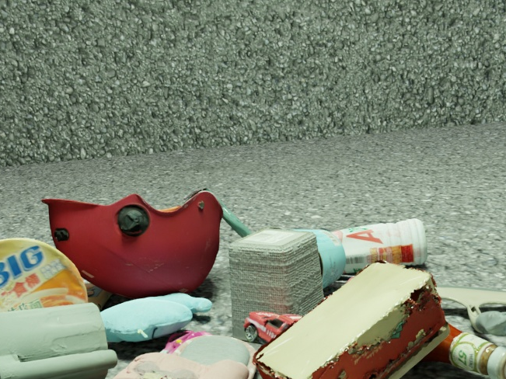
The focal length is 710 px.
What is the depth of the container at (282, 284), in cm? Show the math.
Edge pixels: (245, 236), (244, 339)
Actual size: about 11.9 cm
Size in pixels = sqrt((245 - 244)^2 + (339 - 236)^2) = 103 px
Depth = focal length * actual size / size in pixels = 710 * 11.9 / 103 = 82.0 cm
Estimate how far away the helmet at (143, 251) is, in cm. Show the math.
Edge pixels: (52, 239), (220, 229)
Actual size: about 22.7 cm
Size in pixels = sqrt((220 - 52)^2 + (239 - 229)^2) = 168 px
Depth = focal length * actual size / size in pixels = 710 * 22.7 / 168 = 95.9 cm
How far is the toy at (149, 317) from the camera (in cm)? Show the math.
Edge pixels: (103, 323), (211, 306)
Actual size: about 13.1 cm
Size in pixels = sqrt((211 - 103)^2 + (323 - 306)^2) = 109 px
Depth = focal length * actual size / size in pixels = 710 * 13.1 / 109 = 85.3 cm
